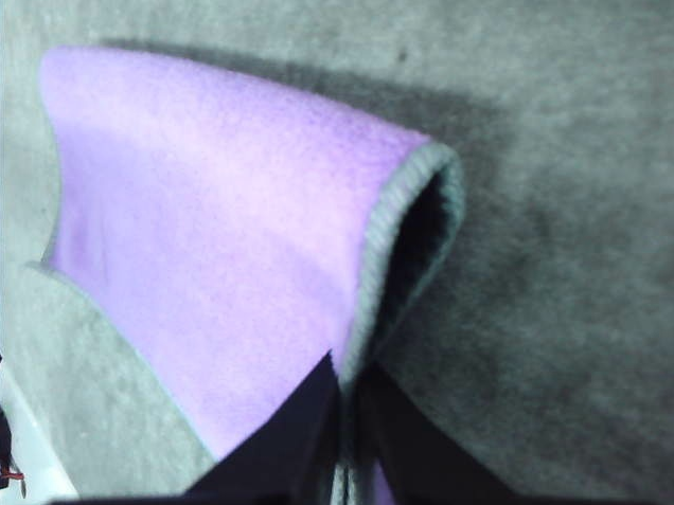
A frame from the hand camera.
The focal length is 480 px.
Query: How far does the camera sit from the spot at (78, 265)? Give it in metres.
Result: The depth is 0.252 m.
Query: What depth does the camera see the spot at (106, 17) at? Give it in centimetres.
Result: Roughly 24.0 cm from the viewpoint.
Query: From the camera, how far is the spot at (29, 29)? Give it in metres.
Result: That's 0.340 m.
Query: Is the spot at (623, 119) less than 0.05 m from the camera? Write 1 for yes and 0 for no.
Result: 0
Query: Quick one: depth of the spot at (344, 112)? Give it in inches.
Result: Looks like 4.4 in.
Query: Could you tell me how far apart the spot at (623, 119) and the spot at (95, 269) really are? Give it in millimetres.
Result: Around 232 mm.
